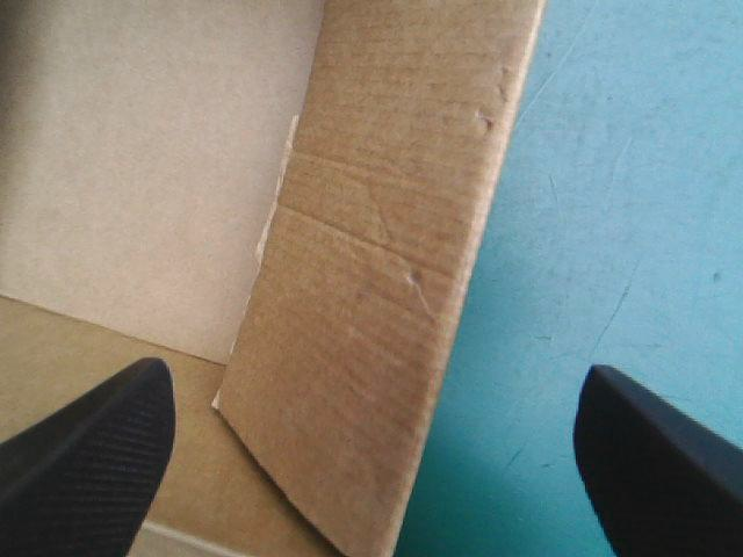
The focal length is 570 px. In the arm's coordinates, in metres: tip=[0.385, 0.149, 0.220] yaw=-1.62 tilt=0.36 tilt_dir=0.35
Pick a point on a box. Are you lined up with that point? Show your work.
Box: pixel (148, 118)
Going straight down, the gripper lands at: (414, 317)
Offset right in the image ≈ -0.121 m
Offset up in the image ≈ 0.084 m
Image right, in the arm's axes = (cos(yaw), sin(yaw)) = (cos(-1.62), sin(-1.62)) = (-0.049, -0.999)
Image up, in the arm's axes = (-sin(yaw), cos(yaw)) = (0.999, -0.049)
Move = offset right × image right + offset up × image up = -0.121 × (-0.049, -0.999) + 0.084 × (0.999, -0.049) = (0.090, 0.117) m
Goal = tip + move = (0.385, 0.149) + (0.090, 0.117) = (0.475, 0.266) m
Distance to move = √(0.090² + 0.117²) = 0.148 m
Lined up (within 0.02 m)? 0.148 ≥ 0.02, so no
